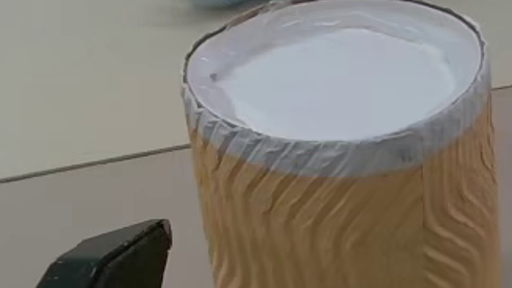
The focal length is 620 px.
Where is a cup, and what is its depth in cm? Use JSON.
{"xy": [345, 282], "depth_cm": 10.7}
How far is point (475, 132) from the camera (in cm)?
10.8
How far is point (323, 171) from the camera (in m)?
0.10
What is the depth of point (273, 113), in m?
0.10
